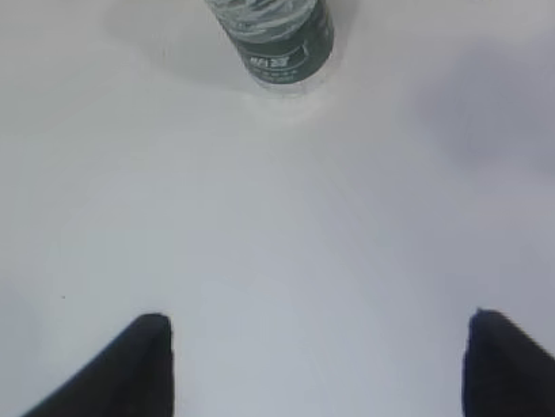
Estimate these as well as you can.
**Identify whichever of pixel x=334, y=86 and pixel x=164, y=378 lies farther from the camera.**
Pixel x=334, y=86.

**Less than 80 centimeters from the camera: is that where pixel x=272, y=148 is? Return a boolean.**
True

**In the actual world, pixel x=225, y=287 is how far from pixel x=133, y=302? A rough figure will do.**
6 centimeters.

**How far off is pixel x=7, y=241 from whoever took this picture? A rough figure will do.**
45 centimeters.

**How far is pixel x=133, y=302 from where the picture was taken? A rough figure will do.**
42 centimeters.

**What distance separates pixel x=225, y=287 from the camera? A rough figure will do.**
41 centimeters.

